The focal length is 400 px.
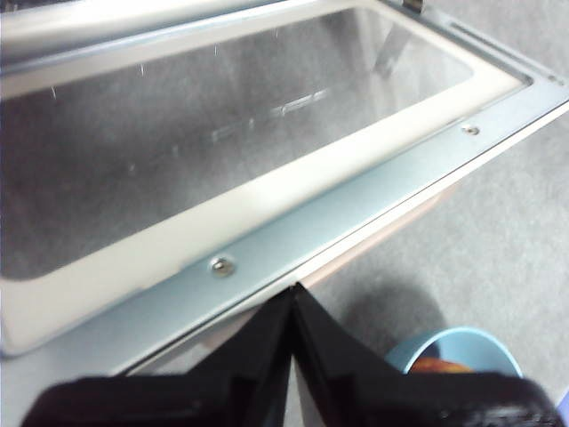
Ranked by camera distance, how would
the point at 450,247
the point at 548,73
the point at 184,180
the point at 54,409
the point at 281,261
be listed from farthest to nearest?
the point at 450,247 > the point at 548,73 > the point at 184,180 > the point at 281,261 > the point at 54,409

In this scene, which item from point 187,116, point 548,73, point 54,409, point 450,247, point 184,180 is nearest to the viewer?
point 54,409

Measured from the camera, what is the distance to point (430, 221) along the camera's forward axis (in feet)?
1.09

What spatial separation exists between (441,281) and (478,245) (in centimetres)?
5.6

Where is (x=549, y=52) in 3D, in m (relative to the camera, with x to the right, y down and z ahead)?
(0.284, -0.178, 0.443)

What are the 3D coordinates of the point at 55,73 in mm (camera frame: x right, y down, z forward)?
(-119, -71, 205)

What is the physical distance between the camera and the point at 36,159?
16.3 cm

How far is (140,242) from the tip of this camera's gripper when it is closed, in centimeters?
5.7

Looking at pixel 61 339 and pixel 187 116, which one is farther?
pixel 187 116

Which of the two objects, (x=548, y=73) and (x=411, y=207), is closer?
(x=411, y=207)

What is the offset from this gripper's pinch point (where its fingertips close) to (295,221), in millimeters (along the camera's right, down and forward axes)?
(1, -27, 17)

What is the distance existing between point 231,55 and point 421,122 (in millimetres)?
111

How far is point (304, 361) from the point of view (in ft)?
0.32

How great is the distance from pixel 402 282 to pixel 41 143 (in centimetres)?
25.0

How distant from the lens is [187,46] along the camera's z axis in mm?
230

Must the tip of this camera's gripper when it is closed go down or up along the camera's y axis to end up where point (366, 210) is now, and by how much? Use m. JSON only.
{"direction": "up", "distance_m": 0.031}

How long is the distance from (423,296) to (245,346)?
0.26 metres

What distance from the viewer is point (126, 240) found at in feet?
0.45

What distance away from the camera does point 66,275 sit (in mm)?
128

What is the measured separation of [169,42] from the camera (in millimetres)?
232

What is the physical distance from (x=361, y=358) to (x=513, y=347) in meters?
0.33

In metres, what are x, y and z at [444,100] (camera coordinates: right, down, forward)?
(0.076, -0.057, 0.201)

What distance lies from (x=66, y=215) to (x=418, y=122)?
0.499 ft

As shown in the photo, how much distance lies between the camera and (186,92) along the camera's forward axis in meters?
0.20

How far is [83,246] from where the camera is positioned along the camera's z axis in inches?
5.32

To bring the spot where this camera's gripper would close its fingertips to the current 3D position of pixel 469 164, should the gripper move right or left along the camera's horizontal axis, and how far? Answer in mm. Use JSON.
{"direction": "right", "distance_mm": 70}

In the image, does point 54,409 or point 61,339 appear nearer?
point 54,409
